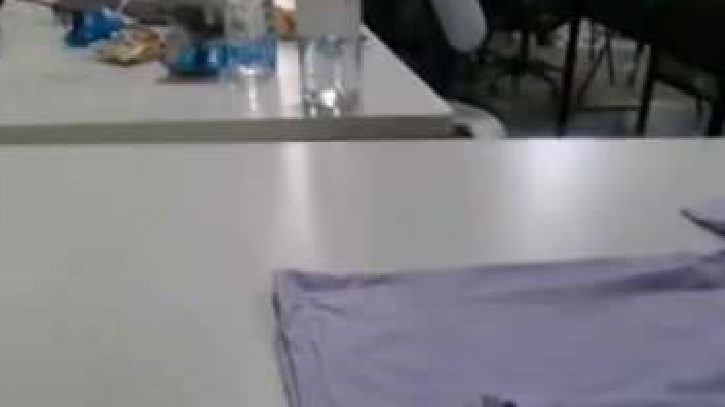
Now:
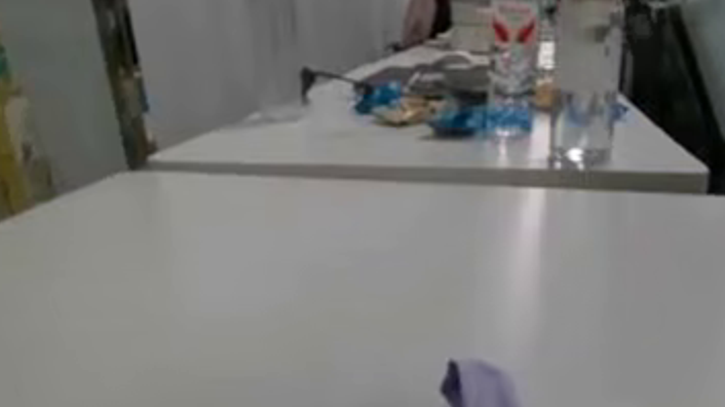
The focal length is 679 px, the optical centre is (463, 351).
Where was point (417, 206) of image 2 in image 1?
[186, 173]
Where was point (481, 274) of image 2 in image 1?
[276, 248]
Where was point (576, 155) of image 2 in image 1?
[329, 99]
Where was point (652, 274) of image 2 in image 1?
[427, 230]
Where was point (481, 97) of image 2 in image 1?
[216, 29]
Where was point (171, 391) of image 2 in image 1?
out of view
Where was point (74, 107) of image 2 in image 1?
out of view
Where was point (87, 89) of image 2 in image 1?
out of view
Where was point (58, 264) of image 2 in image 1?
out of view
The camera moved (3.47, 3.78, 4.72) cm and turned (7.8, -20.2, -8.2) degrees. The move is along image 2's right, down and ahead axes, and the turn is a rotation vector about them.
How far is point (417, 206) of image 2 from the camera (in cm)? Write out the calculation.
Same point in image 1: (186, 173)
Lens distortion: small
Corrected for the turn = (186, 173) rotated by (-7.8, 20.2, 8.2) degrees = (461, 260)
Parallax in y = 260 - 206 = 54 px
Pixels from centre = 260 - 351 = -91 px
Depth = (focal length * move down - pixels from centre * move ahead) / parallax = (679 * 3.78 - (-91) * 4.72) / 54 = (2566.62 - (-429.52)) / 54 = 2996.14 / 54 = 55.5 cm
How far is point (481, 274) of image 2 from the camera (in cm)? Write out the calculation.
Same point in image 1: (276, 248)
Lens distortion: small
Corrected for the turn = (276, 248) rotated by (-7.8, 20.2, 8.2) degrees = (530, 336)
Parallax in y = 336 - 274 = 62 px
Pixels from centre = 336 - 351 = -15 px
Depth = (focal length * move down - pixels from centre * move ahead) / parallax = (679 * 3.78 - (-15) * 4.72) / 62 = (2566.62 - (-70.8)) / 62 = 2637.42 / 62 = 42.5 cm
